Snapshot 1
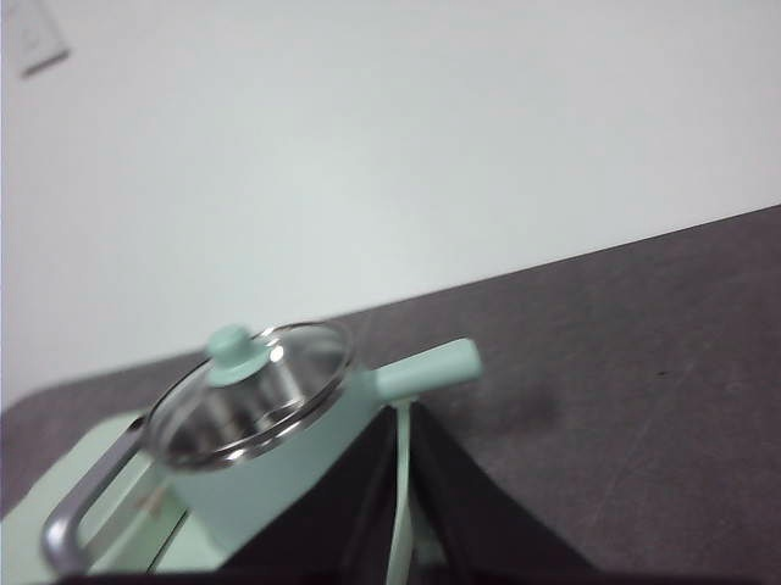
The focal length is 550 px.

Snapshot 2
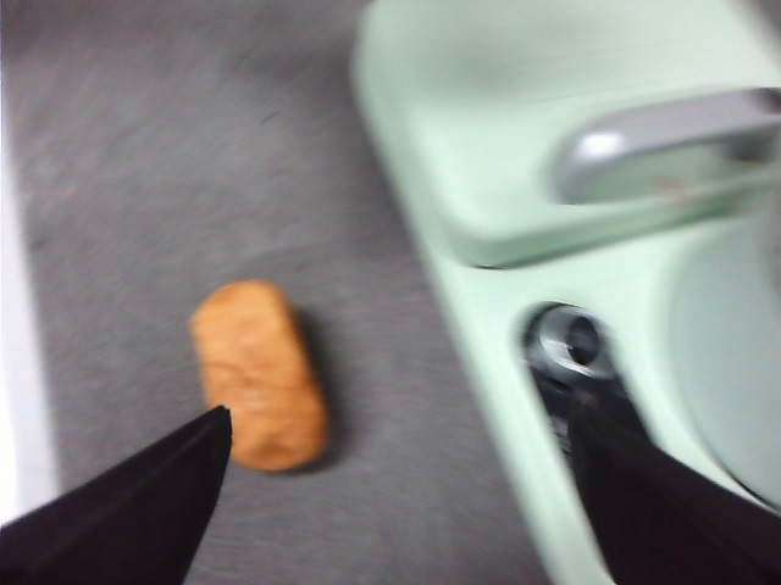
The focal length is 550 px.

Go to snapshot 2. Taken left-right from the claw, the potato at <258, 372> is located three inches to the left.
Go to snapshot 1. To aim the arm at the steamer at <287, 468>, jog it three inches to the left and six inches down.
